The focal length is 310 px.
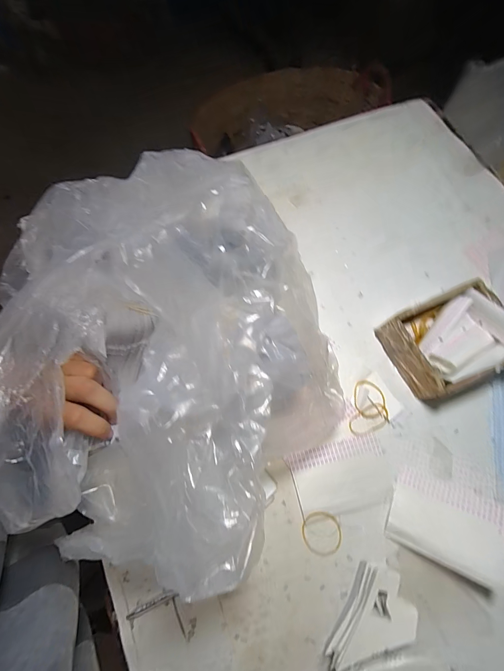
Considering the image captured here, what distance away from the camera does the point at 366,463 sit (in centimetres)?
35.5

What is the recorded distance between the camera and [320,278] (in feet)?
1.425

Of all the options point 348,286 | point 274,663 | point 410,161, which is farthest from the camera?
point 410,161

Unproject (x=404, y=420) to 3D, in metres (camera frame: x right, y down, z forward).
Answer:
(0.186, 0.104, 0.378)

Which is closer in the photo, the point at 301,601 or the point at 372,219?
the point at 301,601

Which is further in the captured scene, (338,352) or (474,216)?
(474,216)

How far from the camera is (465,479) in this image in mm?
346

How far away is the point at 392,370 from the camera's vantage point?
0.396m

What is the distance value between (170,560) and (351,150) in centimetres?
56.7

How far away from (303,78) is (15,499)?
1367 mm

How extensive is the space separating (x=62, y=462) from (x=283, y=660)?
11.89 inches

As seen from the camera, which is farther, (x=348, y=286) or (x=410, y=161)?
(x=410, y=161)

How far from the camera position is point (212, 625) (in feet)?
1.019

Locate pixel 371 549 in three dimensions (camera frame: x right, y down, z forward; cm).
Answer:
(12.9, 23.1, 33.3)

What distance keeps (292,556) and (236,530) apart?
0.207 meters

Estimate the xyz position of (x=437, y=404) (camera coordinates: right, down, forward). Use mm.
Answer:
(231, 86, 385)

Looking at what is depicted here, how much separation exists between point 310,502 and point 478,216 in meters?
0.476

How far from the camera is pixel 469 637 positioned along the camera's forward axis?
1.013 feet

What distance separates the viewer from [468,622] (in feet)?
1.038

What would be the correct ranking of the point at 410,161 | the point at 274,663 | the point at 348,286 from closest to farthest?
the point at 274,663, the point at 348,286, the point at 410,161

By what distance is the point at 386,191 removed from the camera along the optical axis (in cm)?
47.9

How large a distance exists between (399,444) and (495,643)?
0.650 feet

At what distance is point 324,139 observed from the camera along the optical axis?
0.505 m
